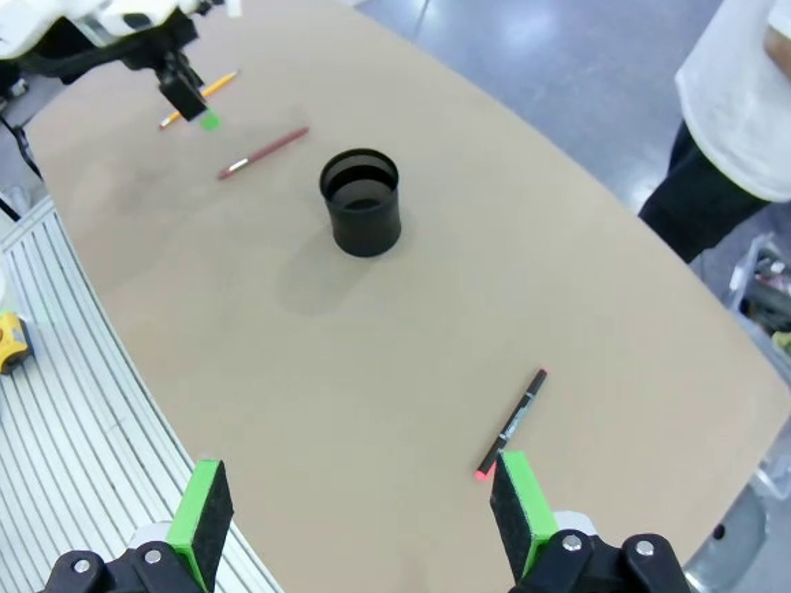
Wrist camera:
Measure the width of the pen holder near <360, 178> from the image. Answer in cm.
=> 7.3
